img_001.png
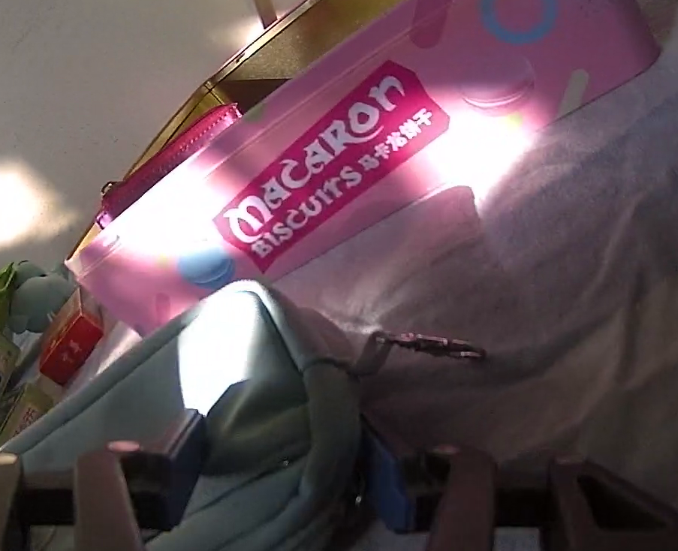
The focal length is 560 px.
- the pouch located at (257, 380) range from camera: 13.9 centimeters.
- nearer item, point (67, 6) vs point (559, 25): Point (559, 25).
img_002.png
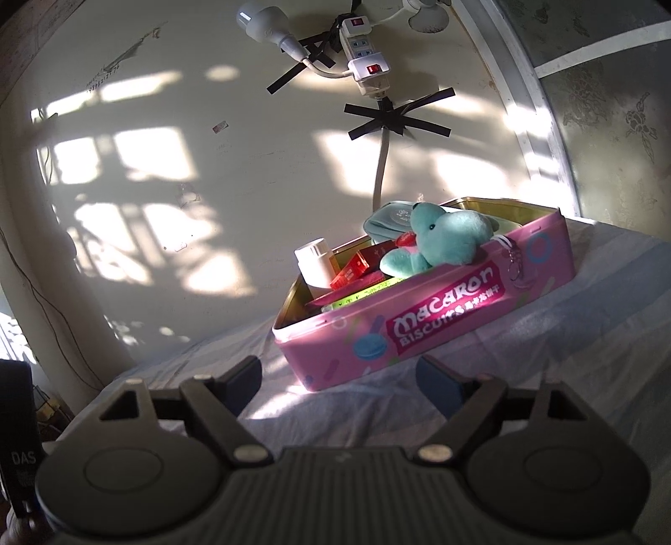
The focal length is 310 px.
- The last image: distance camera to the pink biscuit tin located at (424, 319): 25.5 centimeters.
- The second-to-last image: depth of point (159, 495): 9.4 centimeters.
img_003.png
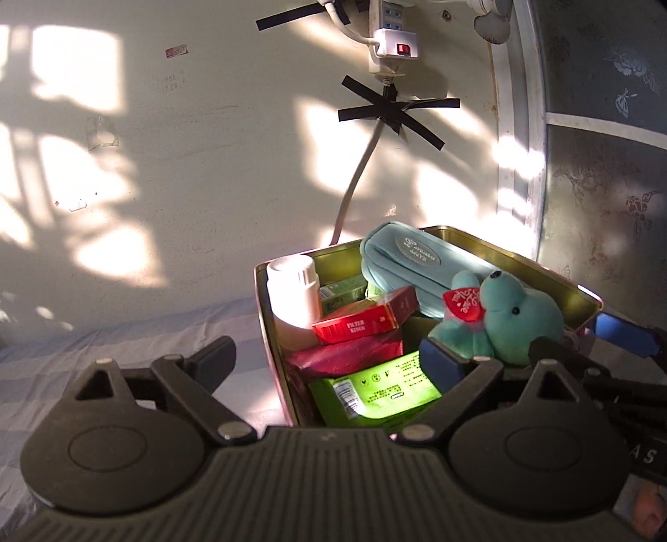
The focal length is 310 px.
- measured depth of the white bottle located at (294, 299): 28.3 centimeters.
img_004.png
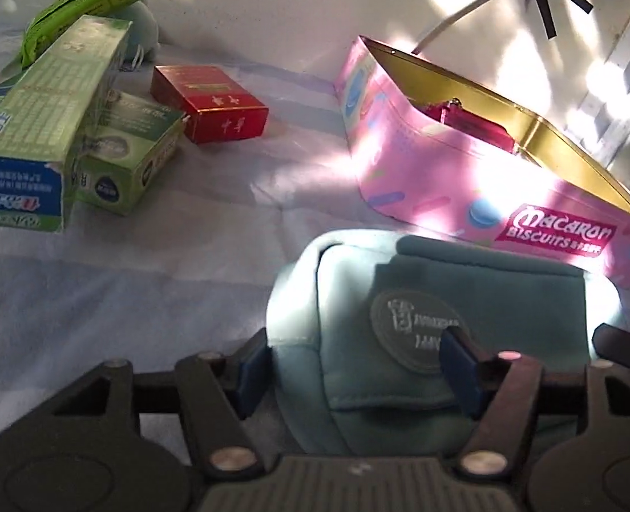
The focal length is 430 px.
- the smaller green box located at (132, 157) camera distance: 18.3 centimeters.
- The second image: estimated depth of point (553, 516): 3.2 centimeters.
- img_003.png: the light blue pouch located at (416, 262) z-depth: 31.3 centimeters.
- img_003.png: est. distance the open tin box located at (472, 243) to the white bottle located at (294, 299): 27.7 centimeters.
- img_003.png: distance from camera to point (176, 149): 36.8 centimeters.
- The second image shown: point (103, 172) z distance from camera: 52.9 centimeters.
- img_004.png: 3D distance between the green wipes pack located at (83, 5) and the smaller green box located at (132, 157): 18.5 centimeters.
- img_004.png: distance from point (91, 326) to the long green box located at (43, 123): 7.5 centimeters.
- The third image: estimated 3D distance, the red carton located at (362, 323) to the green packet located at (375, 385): 6.0 centimeters.
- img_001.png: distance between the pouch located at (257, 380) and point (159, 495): 4.8 centimeters.
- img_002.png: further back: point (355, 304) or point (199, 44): Point (199, 44).
